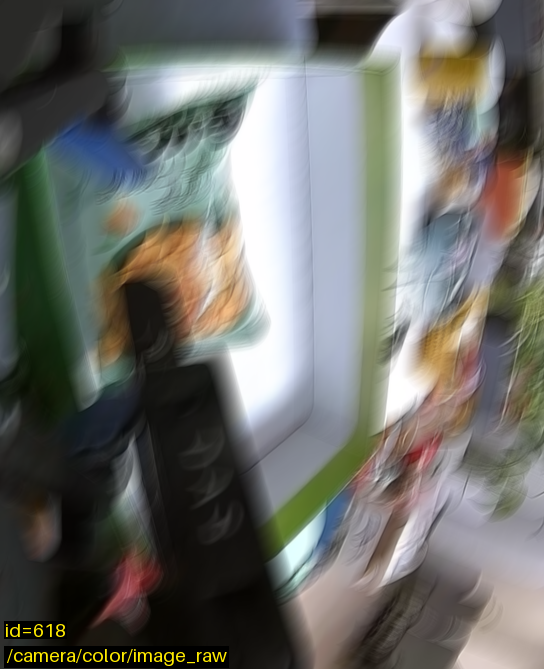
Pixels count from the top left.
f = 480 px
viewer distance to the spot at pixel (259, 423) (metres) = 0.35
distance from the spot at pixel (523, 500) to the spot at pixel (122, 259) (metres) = 3.70
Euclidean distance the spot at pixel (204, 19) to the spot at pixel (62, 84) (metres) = 0.18
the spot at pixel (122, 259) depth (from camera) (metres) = 0.16
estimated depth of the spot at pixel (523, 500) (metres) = 3.05
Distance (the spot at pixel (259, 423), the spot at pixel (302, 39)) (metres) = 0.27
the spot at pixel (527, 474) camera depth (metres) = 2.84
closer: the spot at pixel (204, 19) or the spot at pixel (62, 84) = spot at pixel (62, 84)
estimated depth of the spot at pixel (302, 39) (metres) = 0.27
